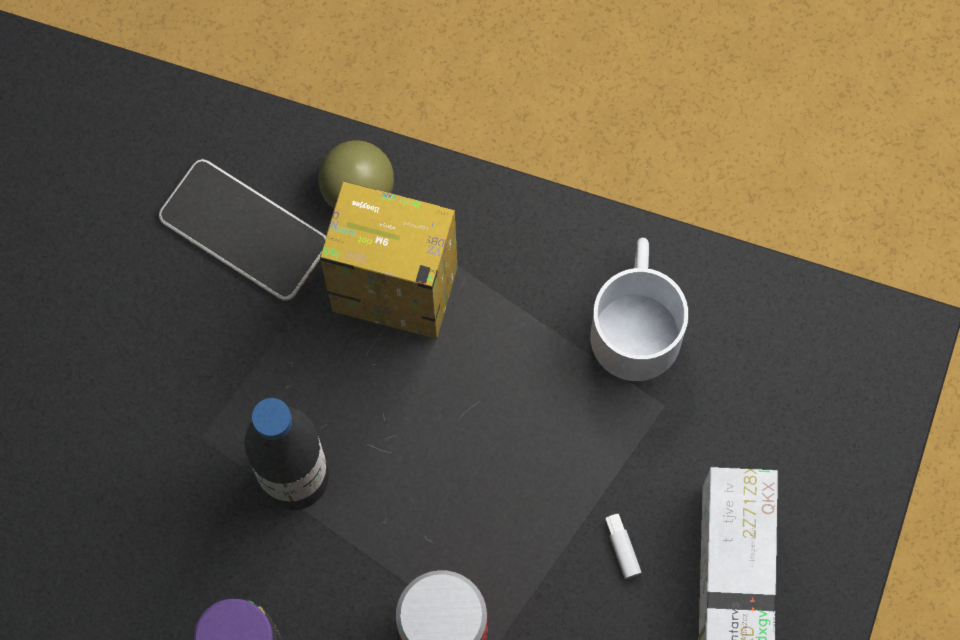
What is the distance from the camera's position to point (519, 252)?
2.214 m

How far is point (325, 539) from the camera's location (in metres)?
2.148

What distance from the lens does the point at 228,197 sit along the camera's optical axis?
2.221m

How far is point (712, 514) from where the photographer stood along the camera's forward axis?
2.066m

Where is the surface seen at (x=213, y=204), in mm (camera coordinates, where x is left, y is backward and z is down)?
(238, -2219, -103)

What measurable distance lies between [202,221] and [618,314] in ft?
1.243

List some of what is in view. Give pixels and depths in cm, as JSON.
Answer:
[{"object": "mug", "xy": [638, 321], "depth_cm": 219.2}, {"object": "box", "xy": [390, 259], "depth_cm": 203.7}]

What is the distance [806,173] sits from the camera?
3.225 metres

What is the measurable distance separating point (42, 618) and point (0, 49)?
0.524 meters

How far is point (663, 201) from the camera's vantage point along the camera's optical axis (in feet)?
10.551

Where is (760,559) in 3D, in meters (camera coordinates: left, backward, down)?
(-0.232, -2.056, 0.198)

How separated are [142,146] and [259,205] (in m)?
0.123

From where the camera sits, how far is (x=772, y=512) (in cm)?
206.6

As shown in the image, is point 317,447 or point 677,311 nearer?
point 317,447

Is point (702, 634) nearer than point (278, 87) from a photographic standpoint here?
Yes

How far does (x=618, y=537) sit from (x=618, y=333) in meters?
0.183

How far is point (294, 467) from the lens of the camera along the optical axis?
201.3 centimetres

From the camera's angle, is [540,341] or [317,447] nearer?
[317,447]
